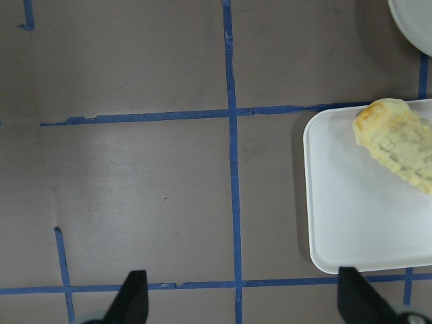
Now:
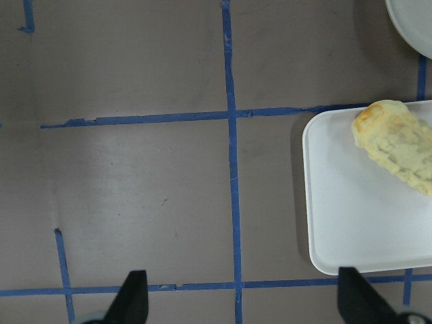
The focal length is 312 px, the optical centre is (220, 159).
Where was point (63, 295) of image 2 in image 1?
[62, 293]
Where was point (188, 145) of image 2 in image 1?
[189, 143]
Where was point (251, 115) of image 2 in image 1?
[252, 113]
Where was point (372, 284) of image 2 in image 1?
[372, 283]
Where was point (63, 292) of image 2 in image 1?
[63, 291]
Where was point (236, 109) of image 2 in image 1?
[237, 107]
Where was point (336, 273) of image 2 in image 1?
[336, 272]
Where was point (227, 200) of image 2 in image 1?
[227, 198]
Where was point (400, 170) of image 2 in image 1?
[401, 169]
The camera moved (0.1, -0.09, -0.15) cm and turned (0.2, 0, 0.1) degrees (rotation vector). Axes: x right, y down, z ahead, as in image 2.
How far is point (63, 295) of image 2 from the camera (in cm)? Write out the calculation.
Same point in image 1: (62, 293)
Lens distortion: small
With the camera's turn undone = (62, 293) rotated by (-0.2, 0, -0.1) degrees = (62, 295)
Shift in x = 62 − 63 = -1 px, too small to triangulate
Estimated depth ≈ 45.1 cm
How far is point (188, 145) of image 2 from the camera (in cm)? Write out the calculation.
Same point in image 1: (189, 143)
Lens distortion: small
With the camera's turn undone = (189, 143) rotated by (-0.2, 0, -0.1) degrees = (189, 144)
Shift in x = 189 − 188 = 1 px, too small to triangulate
Estimated depth ≈ 40.9 cm
